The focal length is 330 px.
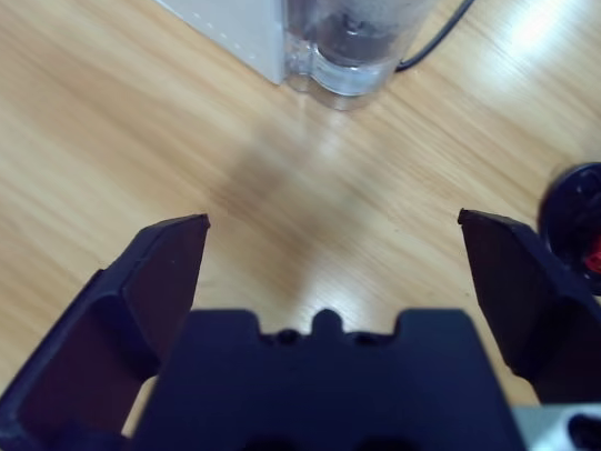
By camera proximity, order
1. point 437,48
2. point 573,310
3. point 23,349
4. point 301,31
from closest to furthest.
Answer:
point 573,310 → point 301,31 → point 23,349 → point 437,48

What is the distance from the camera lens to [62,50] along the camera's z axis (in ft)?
0.840

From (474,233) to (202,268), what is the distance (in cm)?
19.2

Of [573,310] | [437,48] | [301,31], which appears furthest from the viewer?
[437,48]

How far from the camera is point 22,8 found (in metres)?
0.258

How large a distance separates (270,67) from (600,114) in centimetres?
28.1

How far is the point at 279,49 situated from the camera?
21.3cm

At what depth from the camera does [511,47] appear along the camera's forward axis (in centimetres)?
26.6

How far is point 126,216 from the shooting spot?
24.7cm

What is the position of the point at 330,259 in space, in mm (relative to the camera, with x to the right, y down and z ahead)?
(23, 26, 249)

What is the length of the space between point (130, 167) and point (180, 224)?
0.176 metres

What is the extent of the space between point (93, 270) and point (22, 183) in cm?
8.0

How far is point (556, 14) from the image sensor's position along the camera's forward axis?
269 mm

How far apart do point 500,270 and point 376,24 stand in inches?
5.25

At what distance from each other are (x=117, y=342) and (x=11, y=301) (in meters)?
0.228

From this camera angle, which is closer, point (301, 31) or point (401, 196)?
point (301, 31)

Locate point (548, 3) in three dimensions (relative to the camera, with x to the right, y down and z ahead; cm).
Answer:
(21.5, -19.3, 27.0)

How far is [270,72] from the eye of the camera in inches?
9.61

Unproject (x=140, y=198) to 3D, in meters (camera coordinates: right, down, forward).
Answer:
(-0.115, -0.020, 0.248)

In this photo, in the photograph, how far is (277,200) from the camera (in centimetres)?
25.1

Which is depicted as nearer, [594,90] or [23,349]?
[23,349]

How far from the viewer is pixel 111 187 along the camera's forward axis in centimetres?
24.8

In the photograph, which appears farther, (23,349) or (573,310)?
(23,349)
